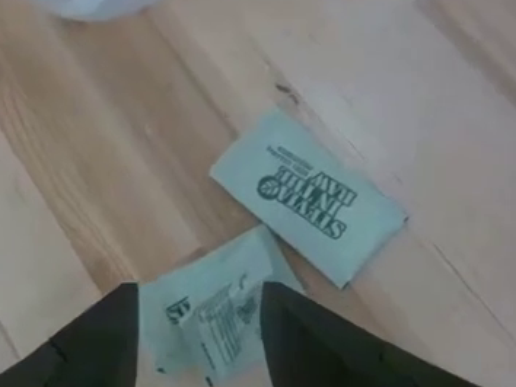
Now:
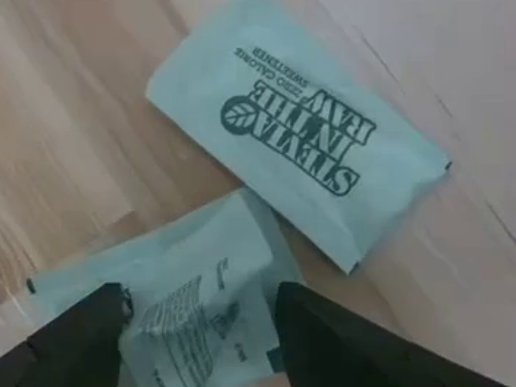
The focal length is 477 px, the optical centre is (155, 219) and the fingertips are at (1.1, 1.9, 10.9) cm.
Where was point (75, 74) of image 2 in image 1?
[165, 161]
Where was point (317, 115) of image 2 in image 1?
[318, 187]
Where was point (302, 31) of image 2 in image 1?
[309, 136]
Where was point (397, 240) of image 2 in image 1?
[374, 268]
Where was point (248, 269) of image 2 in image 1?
[258, 278]
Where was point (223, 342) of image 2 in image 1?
[247, 326]
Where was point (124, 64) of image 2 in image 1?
[197, 156]
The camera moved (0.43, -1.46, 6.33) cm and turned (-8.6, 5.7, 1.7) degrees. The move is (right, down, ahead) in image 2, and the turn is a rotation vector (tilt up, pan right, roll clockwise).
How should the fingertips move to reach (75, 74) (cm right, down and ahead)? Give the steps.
Match in image 1: (165, 161)
Lens distortion: small
Without the rotation = (165, 161) rotated by (8.6, -5.7, -1.7) degrees = (114, 87)
Shift in x = 114 - 75 = 39 px
Pixels from centre = 114 - 155 = -41 px
Depth = (focal length * move right - pixels from centre * move ahead) / shift = (477 * 0.43 - (-41) * 6.33) / 39 = (205.11 - (-259.53)) / 39 = 464.64 / 39 = 11.9 cm
Right of the camera = (x - centre x) * depth / focal length = (75 - 155) * 11.9 / 477 = -2.0 cm
Down from the camera = (y - centre y) * depth / focal length = (74 - 219) * 11.9 / 477 = -3.6 cm
From the fingertips = (right, down, depth) - fingertips = (-2.0, -3.6, 11.9) - (1.1, 1.9, 10.9) = (-3.1, -5.5, 1.0) cm
Between the fingers? no
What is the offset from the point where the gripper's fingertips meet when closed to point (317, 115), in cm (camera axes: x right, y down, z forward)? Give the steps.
Match in image 1: (318, 187)
Lens distortion: small
Without the rotation = (318, 187) rotated by (8.6, -5.7, -1.7) degrees = (267, 112)
Shift in x = 267 - 317 = -50 px
Pixels from centre = 267 - 155 = 112 px
Depth = (focal length * move right - pixels from centre * move ahead) / shift = (477 * 0.43 - 112 * 6.33) / (-50) = (205.11 - 708.96) / (-50) = -503.85 / (-50) = 10.1 cm
Right of the camera = (x - centre x) * depth / focal length = (317 - 155) * 10.1 / 477 = 3.4 cm
Down from the camera = (y - centre y) * depth / focal length = (115 - 219) * 10.1 / 477 = -2.2 cm
From the fingertips = (right, down, depth) - fingertips = (3.4, -2.2, 10.1) - (1.1, 1.9, 10.9) = (2.3, -4.1, -0.8) cm
Between the fingers? no
